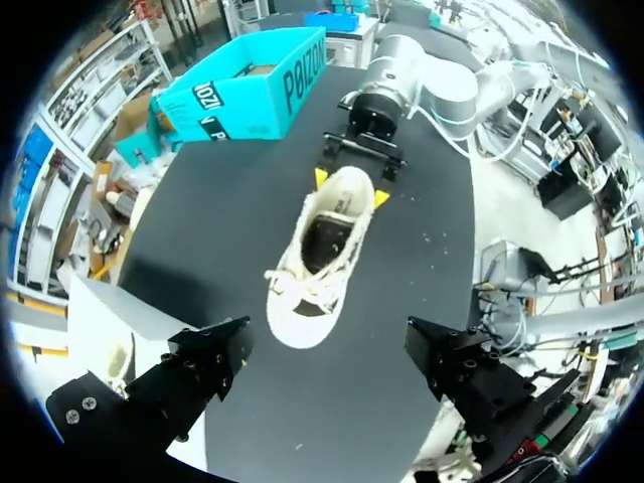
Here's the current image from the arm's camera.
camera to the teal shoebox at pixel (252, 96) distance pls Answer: 276 millimetres.
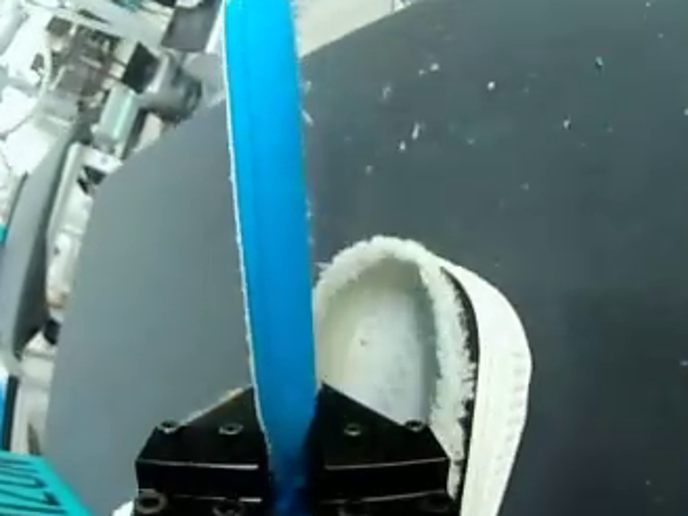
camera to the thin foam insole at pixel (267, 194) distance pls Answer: 74 millimetres.
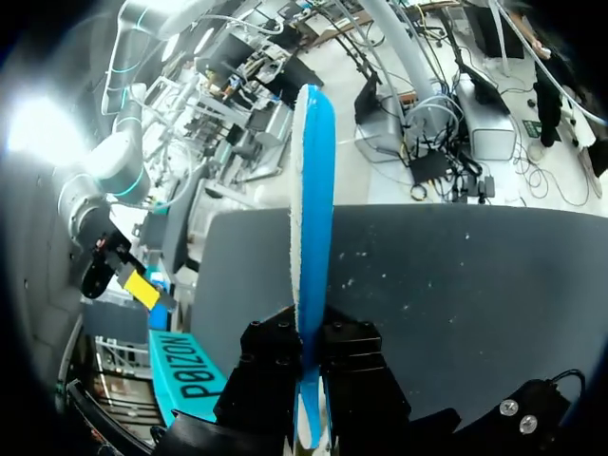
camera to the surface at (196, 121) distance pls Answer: 3047 millimetres.
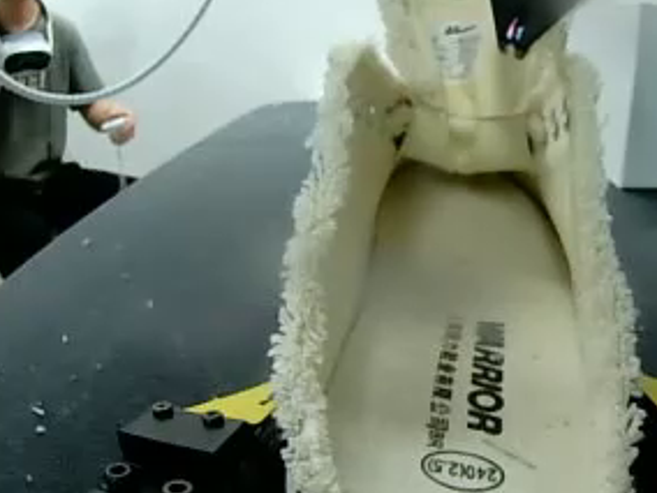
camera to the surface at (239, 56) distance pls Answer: 1327 millimetres.
